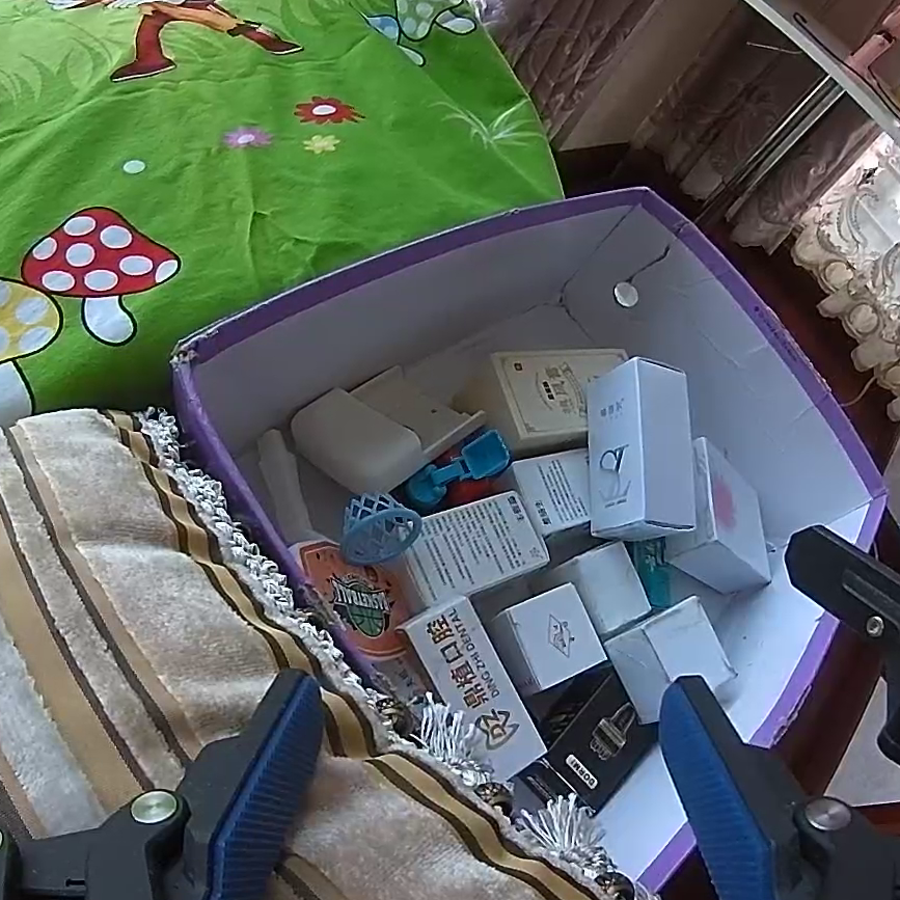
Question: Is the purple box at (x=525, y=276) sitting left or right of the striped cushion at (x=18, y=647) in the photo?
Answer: right

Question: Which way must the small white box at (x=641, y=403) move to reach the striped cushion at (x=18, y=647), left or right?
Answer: left

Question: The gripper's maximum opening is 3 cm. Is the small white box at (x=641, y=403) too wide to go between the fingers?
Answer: Yes.

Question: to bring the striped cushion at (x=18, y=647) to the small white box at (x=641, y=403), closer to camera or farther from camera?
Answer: farther

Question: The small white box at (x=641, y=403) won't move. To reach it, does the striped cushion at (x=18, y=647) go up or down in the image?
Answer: up

